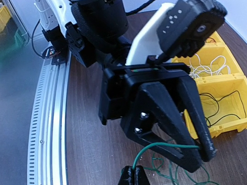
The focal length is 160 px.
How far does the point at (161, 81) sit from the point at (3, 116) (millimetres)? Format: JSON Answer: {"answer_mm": 591}
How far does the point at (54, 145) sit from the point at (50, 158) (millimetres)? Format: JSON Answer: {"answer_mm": 39}
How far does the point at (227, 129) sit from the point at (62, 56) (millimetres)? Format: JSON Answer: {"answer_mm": 592}
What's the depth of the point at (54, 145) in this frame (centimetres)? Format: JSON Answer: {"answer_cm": 37.8}
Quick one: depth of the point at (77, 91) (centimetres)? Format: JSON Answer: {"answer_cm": 46.8}
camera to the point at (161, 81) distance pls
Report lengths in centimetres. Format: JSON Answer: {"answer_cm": 13.3}
